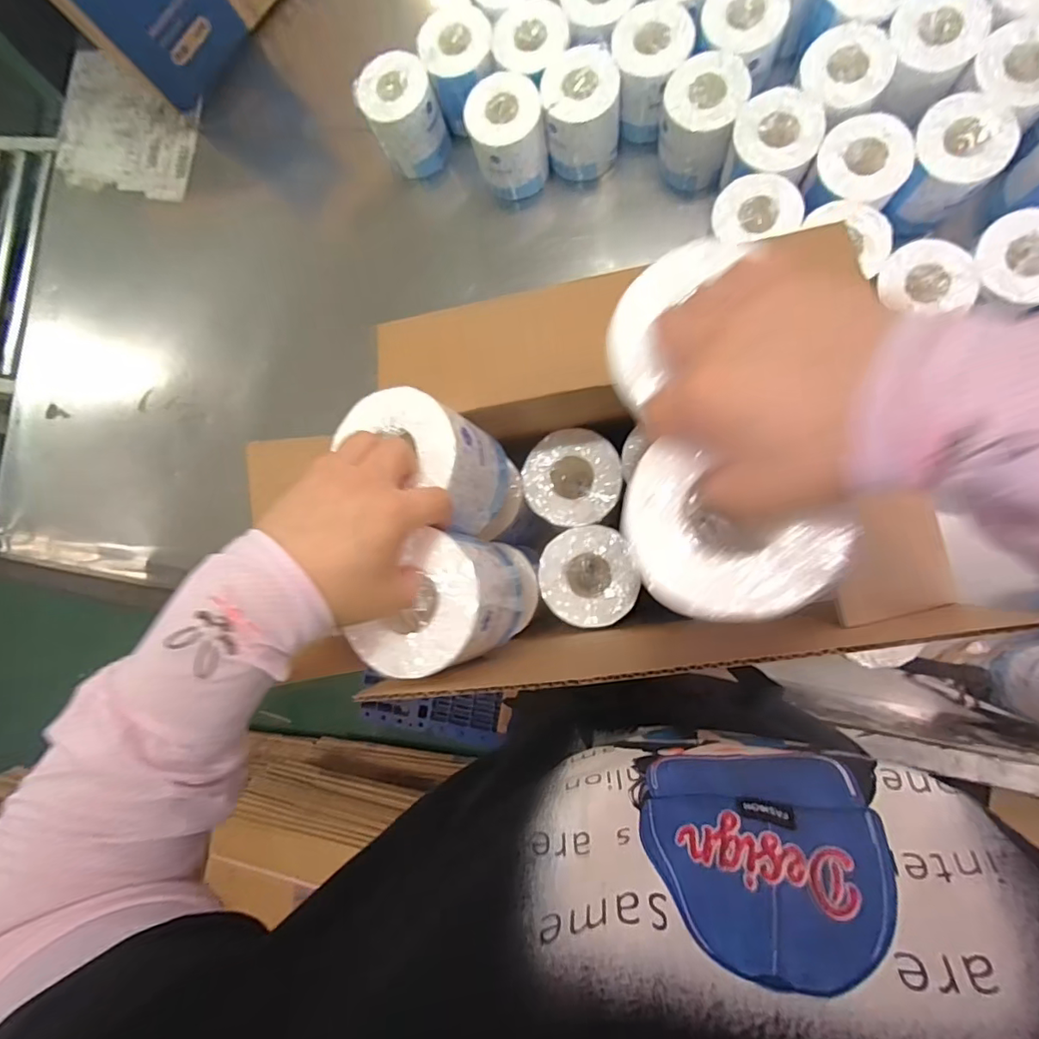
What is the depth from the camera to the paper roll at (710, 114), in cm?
67.9
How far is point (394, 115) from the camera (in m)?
0.701
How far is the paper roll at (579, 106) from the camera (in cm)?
70.6
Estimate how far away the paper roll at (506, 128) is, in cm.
72.3
